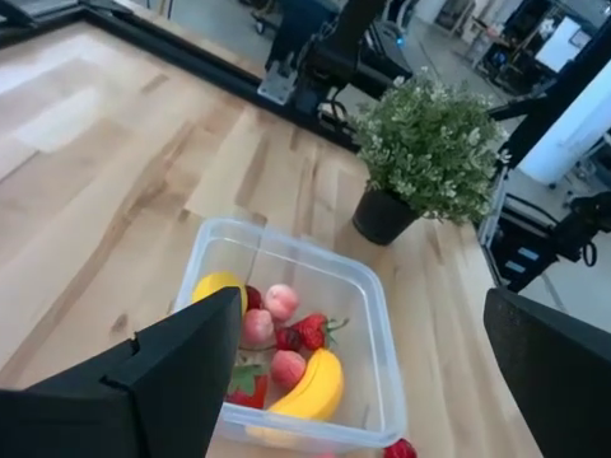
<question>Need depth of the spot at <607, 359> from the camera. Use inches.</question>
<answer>approx. 2.5 in</answer>
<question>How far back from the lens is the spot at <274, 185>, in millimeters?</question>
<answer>approx. 590 mm</answer>
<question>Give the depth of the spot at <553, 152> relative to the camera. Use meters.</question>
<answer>approx. 4.050 m</answer>
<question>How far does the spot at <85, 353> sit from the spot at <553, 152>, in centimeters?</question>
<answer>approx. 469.2 cm</answer>
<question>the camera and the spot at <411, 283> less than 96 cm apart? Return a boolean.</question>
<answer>true</answer>
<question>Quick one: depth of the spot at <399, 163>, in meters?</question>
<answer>approx. 0.490 m</answer>
